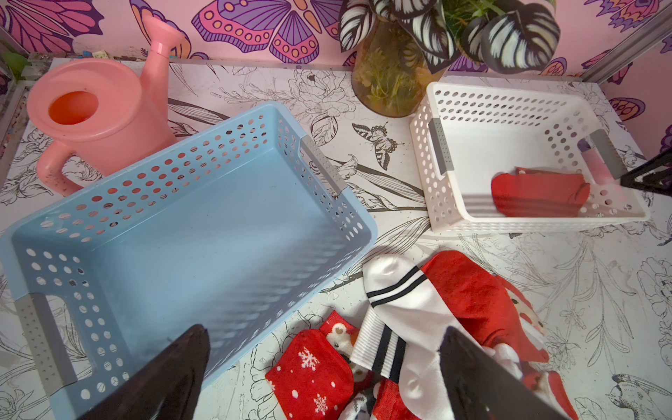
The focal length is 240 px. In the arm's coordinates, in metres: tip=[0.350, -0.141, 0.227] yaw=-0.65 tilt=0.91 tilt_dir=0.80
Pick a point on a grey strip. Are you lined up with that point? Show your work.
Grey strip: pixel (50, 357)
Where the gripper would land if lowered straight down: (297, 326)
Offset right in the picture ~ -0.196 m
Offset up in the picture ~ -0.020 m
Picture right, in the arm's axes = (cos(yaw), sin(yaw)) = (cos(-0.65), sin(-0.65)) = (0.796, -0.605)
Picture up, in the arm's axes = (-sin(yaw), cos(yaw)) = (0.605, 0.796)
Move = offset right * picture right + offset up * picture up = -0.196 * (0.796, -0.605) + (-0.020) * (0.605, 0.796) = (-0.168, 0.103) m
New position = tip + move = (0.350, -0.141) + (-0.168, 0.103) = (0.182, -0.038) m
Distance to move = sqrt((-0.168)**2 + 0.103**2) = 0.197 m
Lined up (within 0.02 m)? 0.197 >= 0.02, so no
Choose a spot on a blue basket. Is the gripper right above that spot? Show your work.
Blue basket: pixel (211, 237)
Where the gripper would land if lowered straight down: (297, 326)
Offset right in the picture ~ -0.118 m
Offset up in the picture ~ 0.100 m
Picture right, in the arm's axes = (cos(yaw), sin(yaw)) = (cos(-0.65), sin(-0.65)) = (0.796, -0.605)
Picture up, in the arm's axes = (-sin(yaw), cos(yaw)) = (0.605, 0.796)
Move = offset right * picture right + offset up * picture up = -0.118 * (0.796, -0.605) + 0.100 * (0.605, 0.796) = (-0.033, 0.151) m
New position = tip + move = (0.350, -0.141) + (-0.033, 0.151) = (0.317, 0.010) m
Distance to move = sqrt((-0.033)**2 + 0.151**2) = 0.155 m
Lined up (within 0.02 m)? 0.155 >= 0.02, so no
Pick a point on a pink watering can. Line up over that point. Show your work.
Pink watering can: pixel (101, 110)
Where the gripper would land if lowered straight down: (297, 326)
Offset right in the picture ~ -0.203 m
Offset up in the picture ~ 0.179 m
Picture right, in the arm's axes = (cos(yaw), sin(yaw)) = (cos(-0.65), sin(-0.65)) = (0.796, -0.605)
Picture up, in the arm's axes = (-sin(yaw), cos(yaw)) = (0.605, 0.796)
Move = offset right * picture right + offset up * picture up = -0.203 * (0.796, -0.605) + 0.179 * (0.605, 0.796) = (-0.053, 0.265) m
New position = tip + move = (0.350, -0.141) + (-0.053, 0.265) = (0.297, 0.124) m
Distance to move = sqrt((-0.053)**2 + 0.265**2) = 0.270 m
Already lined up (within 0.02 m)? 0.270 >= 0.02, so no
